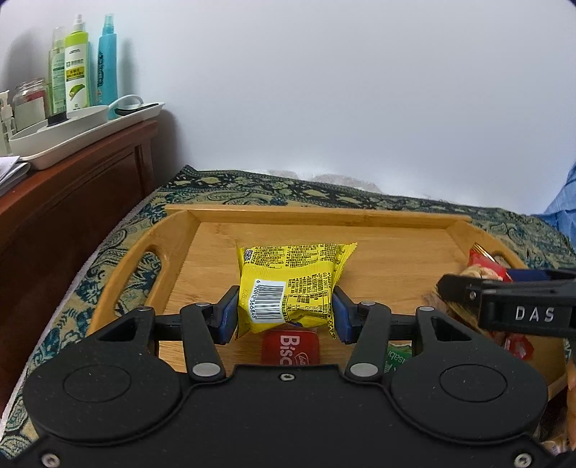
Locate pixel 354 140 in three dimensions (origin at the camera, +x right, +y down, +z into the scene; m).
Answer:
(0.118, -0.153, 0.447)

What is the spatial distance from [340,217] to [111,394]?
0.873 ft

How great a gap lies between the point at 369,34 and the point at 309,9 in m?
0.107

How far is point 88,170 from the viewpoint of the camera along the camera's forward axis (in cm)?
24.5

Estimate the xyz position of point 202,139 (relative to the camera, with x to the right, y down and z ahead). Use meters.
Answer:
(-0.158, -0.164, 0.468)

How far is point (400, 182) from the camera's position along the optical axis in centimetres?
47.6

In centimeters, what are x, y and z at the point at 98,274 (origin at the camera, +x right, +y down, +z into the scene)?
(-19.3, 4.8, 22.2)

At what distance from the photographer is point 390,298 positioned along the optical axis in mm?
201

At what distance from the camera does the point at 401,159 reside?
0.454 m

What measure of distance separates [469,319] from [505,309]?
4.7 centimetres

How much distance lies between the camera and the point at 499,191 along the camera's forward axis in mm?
455

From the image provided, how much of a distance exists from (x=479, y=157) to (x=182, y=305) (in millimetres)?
564

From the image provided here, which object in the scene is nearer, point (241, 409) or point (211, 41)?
point (241, 409)

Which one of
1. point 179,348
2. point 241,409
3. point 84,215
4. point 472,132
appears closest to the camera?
point 241,409

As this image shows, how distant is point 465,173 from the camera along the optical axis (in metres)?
0.450

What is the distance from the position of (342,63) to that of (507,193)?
0.458 meters

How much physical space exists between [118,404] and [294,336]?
13.0 centimetres

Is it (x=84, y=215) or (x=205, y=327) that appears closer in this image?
(x=205, y=327)

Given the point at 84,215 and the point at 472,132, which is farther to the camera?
the point at 472,132

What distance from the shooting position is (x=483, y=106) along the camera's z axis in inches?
14.77

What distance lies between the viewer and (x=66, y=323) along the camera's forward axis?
0.550ft

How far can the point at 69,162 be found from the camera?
0.698 feet

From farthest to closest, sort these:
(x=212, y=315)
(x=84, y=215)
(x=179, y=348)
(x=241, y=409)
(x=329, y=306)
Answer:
(x=84, y=215) > (x=179, y=348) > (x=329, y=306) > (x=212, y=315) > (x=241, y=409)
